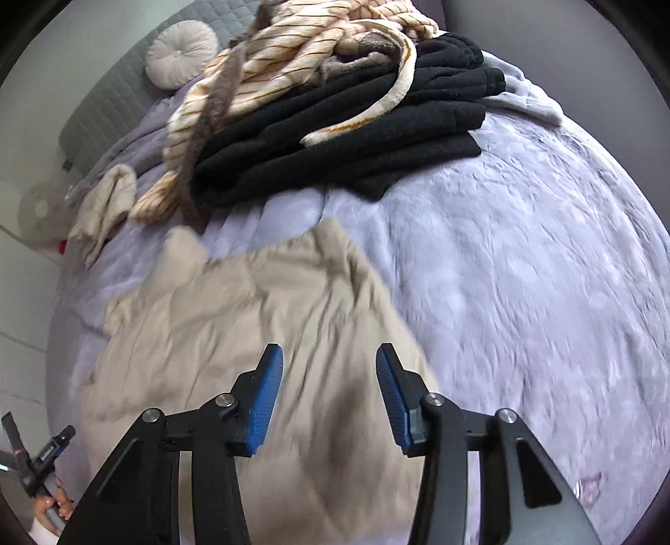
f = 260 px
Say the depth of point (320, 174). Around 23.7cm.
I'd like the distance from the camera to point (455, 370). Point (455, 370) sits about 15.9cm away.
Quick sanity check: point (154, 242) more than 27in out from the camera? no
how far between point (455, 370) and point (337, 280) Best guess: 11.5cm.
